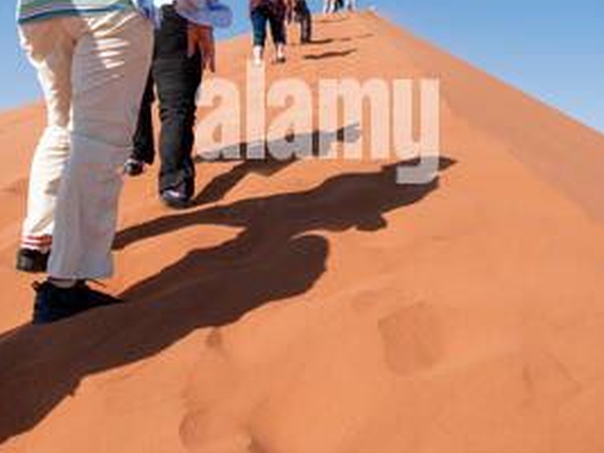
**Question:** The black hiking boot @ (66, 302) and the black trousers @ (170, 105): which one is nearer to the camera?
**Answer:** black hiking boot

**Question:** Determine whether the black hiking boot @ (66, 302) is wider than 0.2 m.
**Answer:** Nope

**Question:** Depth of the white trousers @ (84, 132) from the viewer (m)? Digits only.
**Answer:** 2.13

